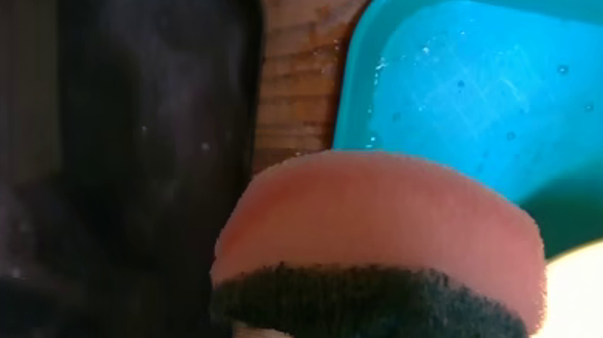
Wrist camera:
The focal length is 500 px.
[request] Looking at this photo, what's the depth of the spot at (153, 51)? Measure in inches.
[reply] 9.2 in
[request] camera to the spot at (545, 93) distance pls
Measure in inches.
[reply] 8.5 in
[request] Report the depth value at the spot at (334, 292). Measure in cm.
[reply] 6.1 cm
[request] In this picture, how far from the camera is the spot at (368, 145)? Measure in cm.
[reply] 23.0 cm
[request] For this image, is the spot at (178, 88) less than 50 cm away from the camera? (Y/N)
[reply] Y
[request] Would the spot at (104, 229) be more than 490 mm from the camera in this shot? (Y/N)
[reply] N
